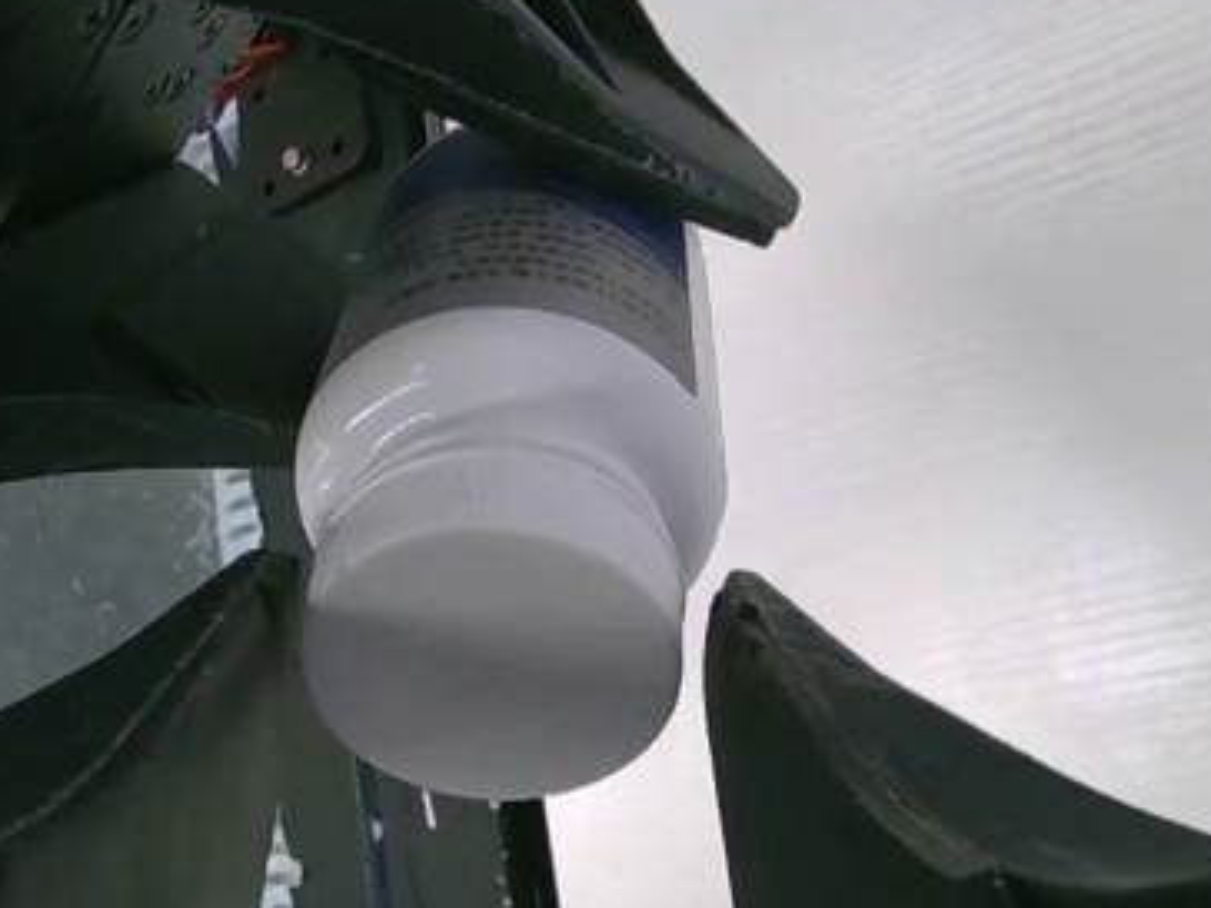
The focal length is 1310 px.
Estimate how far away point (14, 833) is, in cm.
7.3
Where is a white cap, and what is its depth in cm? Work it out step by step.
Pixel: (497, 593)
Edge pixels: (307, 623), (680, 623)
Size in pixels = 680 - 307 = 373 px
Physical size ≈ 3.7 cm
Distance from the camera = focal length * physical size / size in pixels = 1310 * 3.7 / 373 = 13.0 cm
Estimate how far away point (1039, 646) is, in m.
0.311
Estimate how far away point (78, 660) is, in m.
0.575
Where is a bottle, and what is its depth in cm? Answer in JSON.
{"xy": [510, 483], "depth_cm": 12.7}
